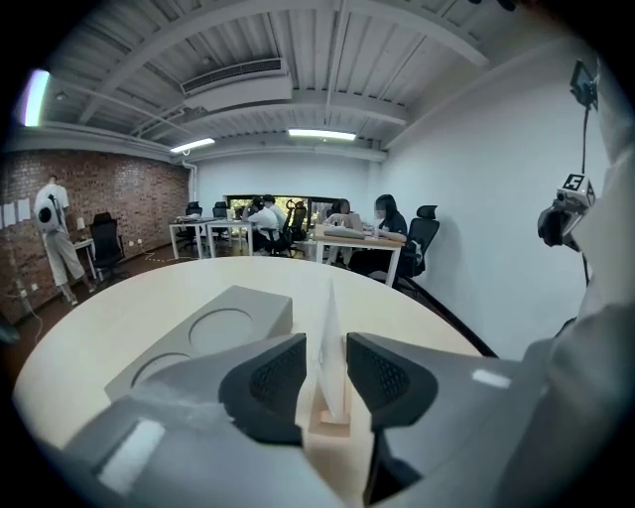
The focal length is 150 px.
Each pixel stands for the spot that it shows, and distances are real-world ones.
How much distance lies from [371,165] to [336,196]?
1.123m

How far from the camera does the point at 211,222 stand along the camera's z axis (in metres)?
1.941

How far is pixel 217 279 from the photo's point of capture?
381 mm

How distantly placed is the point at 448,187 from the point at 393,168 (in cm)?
152.9

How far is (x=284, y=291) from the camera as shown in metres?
0.367

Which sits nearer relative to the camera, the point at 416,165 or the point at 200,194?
the point at 416,165

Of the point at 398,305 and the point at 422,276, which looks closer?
the point at 398,305

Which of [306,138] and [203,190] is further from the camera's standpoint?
[203,190]

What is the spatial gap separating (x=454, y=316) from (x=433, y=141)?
2.096 metres

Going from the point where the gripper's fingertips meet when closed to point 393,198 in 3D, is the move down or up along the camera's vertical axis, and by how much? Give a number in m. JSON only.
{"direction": "up", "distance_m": 0.662}

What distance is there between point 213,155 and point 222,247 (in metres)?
2.251

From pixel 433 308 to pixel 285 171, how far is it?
3.935 m

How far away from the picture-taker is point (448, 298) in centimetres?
128.8

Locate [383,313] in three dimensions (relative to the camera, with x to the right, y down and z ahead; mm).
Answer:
(138, 123, 308)

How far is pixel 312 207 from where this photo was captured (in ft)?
12.552

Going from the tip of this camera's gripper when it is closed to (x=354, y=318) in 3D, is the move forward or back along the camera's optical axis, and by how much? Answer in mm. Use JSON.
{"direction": "forward", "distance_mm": 177}

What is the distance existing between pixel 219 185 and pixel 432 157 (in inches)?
179.56

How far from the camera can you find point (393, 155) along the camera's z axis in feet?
7.919

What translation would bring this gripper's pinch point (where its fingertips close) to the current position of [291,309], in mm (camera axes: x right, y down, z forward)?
(-56, 30, 122)

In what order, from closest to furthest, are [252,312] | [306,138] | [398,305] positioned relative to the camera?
1. [252,312]
2. [398,305]
3. [306,138]

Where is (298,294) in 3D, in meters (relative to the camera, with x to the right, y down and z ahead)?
(-0.057, 0.090, 0.362)

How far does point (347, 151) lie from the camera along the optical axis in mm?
2745

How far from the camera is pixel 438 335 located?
0.758ft

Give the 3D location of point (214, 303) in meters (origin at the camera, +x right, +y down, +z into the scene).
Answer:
(-0.156, 0.067, 0.189)

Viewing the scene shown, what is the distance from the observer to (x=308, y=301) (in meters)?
0.335

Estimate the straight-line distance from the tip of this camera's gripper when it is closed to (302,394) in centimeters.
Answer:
11.8

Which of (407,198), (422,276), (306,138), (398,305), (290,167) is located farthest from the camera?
(290,167)
